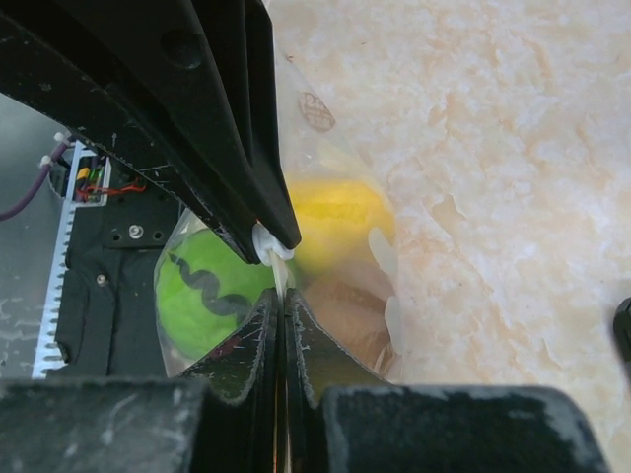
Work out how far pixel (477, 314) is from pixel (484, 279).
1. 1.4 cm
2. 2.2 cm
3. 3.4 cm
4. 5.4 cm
3.
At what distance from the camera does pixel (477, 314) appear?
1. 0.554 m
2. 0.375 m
2.
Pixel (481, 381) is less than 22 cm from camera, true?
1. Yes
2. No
2.
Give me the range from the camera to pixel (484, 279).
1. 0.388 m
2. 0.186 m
1.
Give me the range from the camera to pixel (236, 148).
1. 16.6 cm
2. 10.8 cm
2.
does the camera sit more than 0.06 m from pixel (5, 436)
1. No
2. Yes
1.
